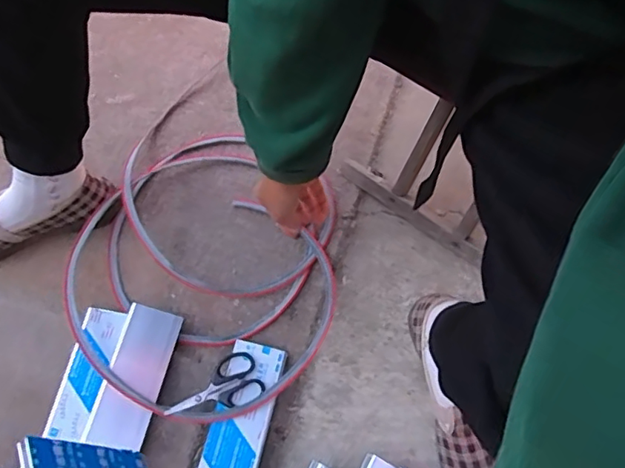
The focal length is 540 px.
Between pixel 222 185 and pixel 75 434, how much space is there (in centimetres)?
37.1

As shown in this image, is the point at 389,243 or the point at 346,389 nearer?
the point at 346,389

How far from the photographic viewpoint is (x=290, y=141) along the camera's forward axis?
19.55 inches

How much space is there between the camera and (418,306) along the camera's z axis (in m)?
0.66

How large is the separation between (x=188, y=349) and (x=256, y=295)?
0.360 ft

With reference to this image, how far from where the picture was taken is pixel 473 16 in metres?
0.34

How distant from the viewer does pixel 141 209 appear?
784mm

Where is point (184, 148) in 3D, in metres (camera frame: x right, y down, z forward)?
(-0.195, -0.131, 0.828)

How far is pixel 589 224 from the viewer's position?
21.6 centimetres

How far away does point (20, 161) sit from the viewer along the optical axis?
645 millimetres

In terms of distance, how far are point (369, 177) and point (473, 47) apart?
42.5cm

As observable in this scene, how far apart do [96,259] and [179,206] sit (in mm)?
134

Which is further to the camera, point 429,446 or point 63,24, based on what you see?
point 429,446

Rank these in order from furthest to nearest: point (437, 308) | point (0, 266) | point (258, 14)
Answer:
point (0, 266)
point (437, 308)
point (258, 14)

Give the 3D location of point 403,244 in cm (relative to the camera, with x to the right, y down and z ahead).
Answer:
(12.6, 1.5, 74.1)

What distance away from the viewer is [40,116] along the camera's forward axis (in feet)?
1.77

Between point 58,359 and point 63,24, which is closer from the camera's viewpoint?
point 63,24

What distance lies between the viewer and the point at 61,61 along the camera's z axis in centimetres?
51.8

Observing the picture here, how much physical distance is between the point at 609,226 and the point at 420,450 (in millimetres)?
495

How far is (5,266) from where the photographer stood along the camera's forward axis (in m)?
0.77

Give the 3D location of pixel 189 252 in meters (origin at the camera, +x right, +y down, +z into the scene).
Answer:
(-0.171, 0.025, 0.755)

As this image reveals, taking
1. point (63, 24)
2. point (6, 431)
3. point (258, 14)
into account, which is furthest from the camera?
point (6, 431)

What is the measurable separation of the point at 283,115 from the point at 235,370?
331mm
